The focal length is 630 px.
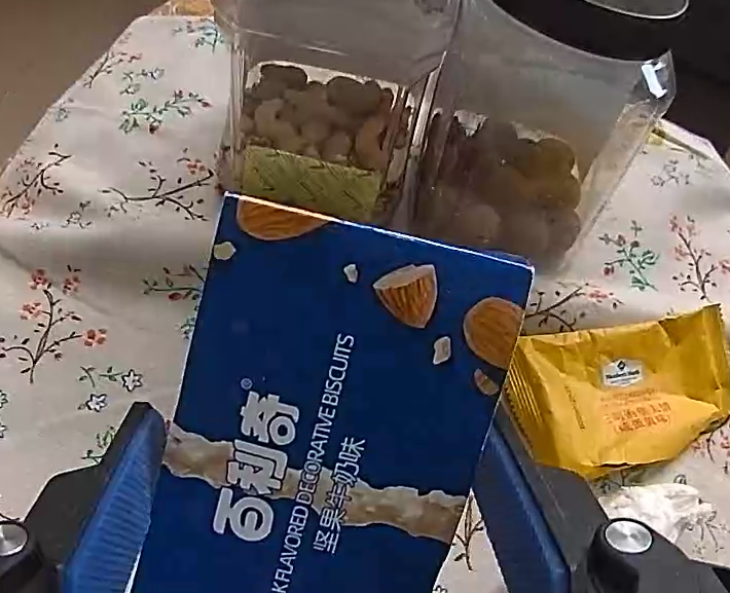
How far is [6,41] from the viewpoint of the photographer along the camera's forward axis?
762 millimetres

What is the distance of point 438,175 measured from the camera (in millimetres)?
286

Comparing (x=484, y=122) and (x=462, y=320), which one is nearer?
(x=462, y=320)

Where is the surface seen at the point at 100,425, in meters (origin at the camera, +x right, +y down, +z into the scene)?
(-0.108, 0.054, 0.241)

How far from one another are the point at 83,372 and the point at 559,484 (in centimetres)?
22.1

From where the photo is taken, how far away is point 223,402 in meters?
0.100

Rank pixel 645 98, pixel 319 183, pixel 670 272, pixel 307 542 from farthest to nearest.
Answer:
pixel 670 272
pixel 319 183
pixel 645 98
pixel 307 542

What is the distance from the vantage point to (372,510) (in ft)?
0.329

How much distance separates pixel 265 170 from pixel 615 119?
160 millimetres

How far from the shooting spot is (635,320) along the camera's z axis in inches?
11.78

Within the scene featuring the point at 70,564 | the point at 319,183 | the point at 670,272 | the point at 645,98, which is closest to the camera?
the point at 70,564

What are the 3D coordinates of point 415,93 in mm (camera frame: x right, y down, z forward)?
(22, -84, 254)

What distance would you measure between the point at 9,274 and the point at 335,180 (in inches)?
6.48

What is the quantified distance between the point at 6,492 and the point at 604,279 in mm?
306

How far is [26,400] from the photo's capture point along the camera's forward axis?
240mm

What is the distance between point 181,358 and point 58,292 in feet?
0.232

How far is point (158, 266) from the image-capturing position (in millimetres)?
279

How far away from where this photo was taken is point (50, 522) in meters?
0.076

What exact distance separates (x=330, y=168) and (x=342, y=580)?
218mm

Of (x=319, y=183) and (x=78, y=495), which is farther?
(x=319, y=183)

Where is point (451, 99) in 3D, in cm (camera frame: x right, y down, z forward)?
(3.6, -8.0, 25.0)

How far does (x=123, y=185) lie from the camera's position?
31.2cm

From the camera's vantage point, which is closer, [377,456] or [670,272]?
[377,456]
